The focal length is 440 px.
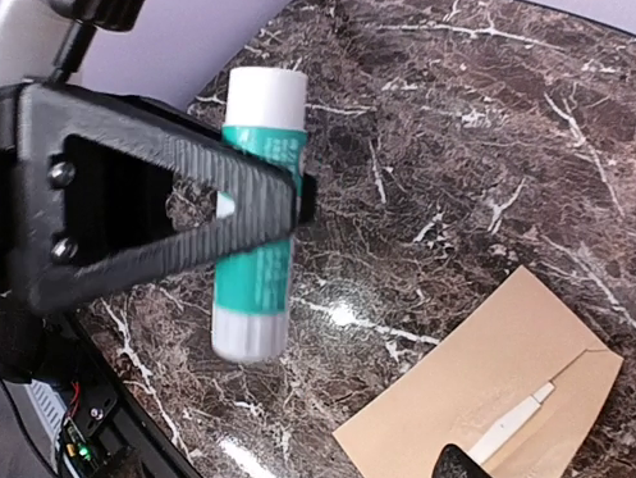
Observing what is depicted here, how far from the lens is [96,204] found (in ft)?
0.374

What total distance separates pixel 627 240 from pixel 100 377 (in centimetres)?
56.1

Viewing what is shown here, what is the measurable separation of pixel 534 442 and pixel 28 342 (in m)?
0.473

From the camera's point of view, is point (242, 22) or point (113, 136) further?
point (242, 22)

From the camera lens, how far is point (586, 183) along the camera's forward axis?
37.4cm

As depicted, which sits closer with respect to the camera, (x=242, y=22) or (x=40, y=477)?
(x=40, y=477)

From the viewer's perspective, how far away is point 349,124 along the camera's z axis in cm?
50.0

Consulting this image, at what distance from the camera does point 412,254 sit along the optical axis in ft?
1.318

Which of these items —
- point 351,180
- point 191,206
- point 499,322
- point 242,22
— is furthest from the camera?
point 242,22

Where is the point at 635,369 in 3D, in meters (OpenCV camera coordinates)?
(0.263, 0.104, 0.286)

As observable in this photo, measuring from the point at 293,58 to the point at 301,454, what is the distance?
0.512m

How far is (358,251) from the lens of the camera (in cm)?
42.0

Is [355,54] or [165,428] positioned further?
[355,54]

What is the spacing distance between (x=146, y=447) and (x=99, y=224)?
364mm

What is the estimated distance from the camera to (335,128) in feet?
1.657

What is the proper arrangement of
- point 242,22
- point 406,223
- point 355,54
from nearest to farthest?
point 406,223
point 355,54
point 242,22

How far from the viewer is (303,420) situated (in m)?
0.359

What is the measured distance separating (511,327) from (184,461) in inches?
12.69

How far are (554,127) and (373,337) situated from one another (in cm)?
29.1

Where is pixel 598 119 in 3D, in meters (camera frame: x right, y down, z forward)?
(0.305, -0.128, 0.398)

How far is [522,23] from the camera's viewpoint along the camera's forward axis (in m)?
0.494

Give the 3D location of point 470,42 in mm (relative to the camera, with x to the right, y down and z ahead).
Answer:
(199, -251, 506)

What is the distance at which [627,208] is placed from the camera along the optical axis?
348 mm
